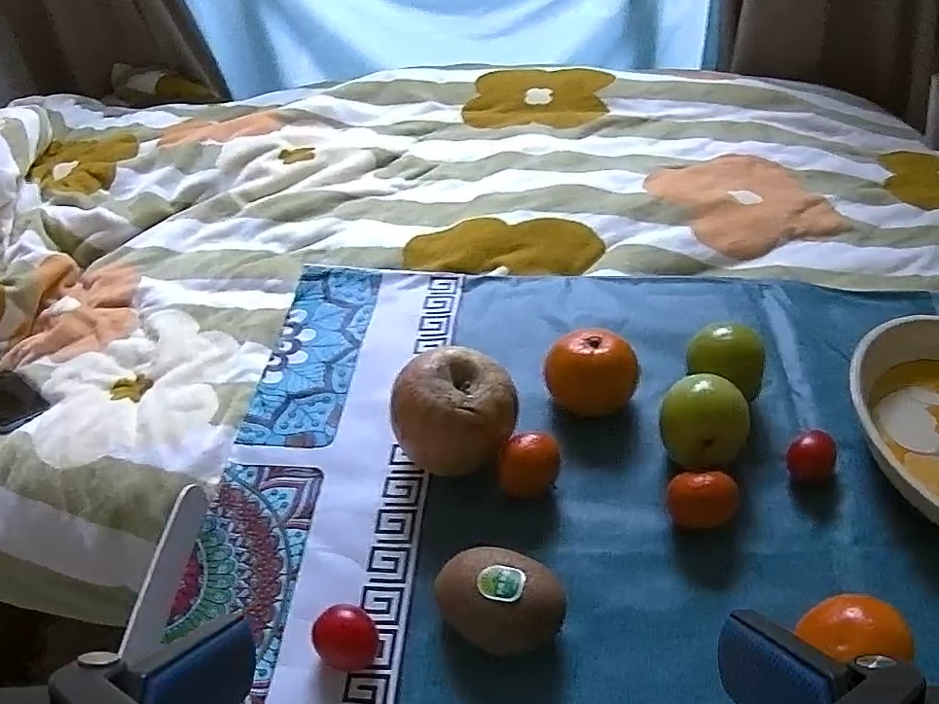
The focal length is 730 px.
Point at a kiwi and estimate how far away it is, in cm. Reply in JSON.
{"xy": [501, 599], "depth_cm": 32.0}
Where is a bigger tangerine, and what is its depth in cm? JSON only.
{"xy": [594, 367], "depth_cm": 41.6}
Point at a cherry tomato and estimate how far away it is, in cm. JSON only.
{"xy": [344, 639], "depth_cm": 32.7}
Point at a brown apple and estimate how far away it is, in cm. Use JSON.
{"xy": [452, 398], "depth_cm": 37.6}
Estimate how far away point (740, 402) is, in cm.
38.6
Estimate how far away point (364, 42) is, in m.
1.496
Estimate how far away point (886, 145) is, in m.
1.089
